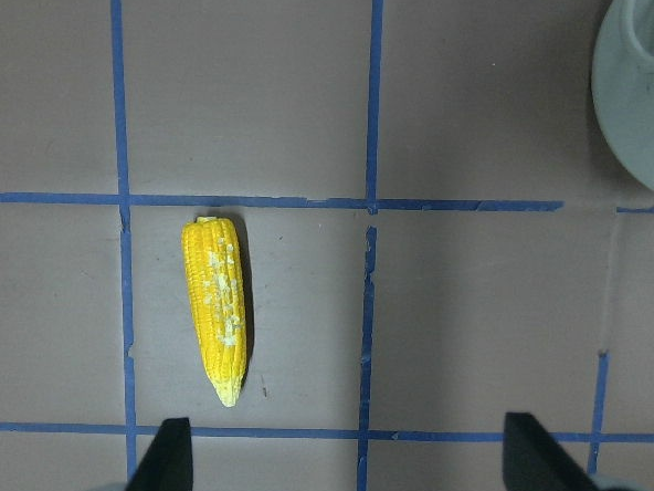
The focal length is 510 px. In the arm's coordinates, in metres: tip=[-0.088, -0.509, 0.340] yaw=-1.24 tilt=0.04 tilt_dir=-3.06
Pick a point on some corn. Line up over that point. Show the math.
Corn: at (208, 239)
Going straight down, the gripper lands at: (319, 252)
Gap right in the picture: about -0.103 m
Gap up in the picture: about 0.018 m
Picture right, in the arm's axes = (cos(yaw), sin(yaw)) = (cos(-1.24), sin(-1.24)) = (0.325, -0.946)
Picture up, in the arm's axes = (-sin(yaw), cos(yaw)) = (0.946, 0.325)
Move = gap right * picture right + gap up * picture up = -0.103 * (0.325, -0.946) + 0.018 * (0.946, 0.325) = (-0.016, 0.103) m
Goal = tip + move = (-0.088, -0.509) + (-0.016, 0.103) = (-0.104, -0.406) m
Length of the move = sqrt((-0.016)^2 + 0.103^2) = 0.104 m
Lined up before moving (within 0.02 m)? 0.104 >= 0.02, so no
